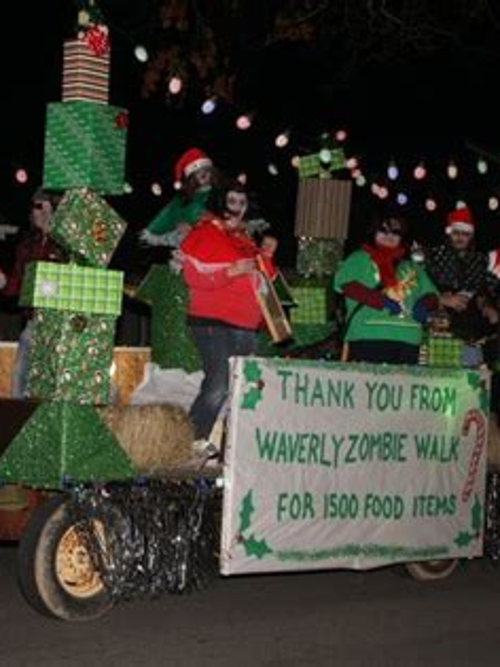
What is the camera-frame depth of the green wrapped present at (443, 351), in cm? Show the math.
Edge pixels: (420, 351), (462, 351)
Physical size across the view ≈ 31.1 cm
Size in the image = 462 - 420 = 42 px
Focal length ≈ 1440 px
Depth = focal length × physical size / size in the image = 1440 × 31.1 / 42 = 1066.3 cm
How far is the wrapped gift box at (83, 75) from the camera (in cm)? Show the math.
Edge pixels: (81, 41), (81, 101)
Physical size across the view ≈ 33.0 cm
Size in the image = 101 - 41 = 60 px
Depth = focal length × physical size / size in the image = 1440 × 33.0 / 60 = 792.0 cm
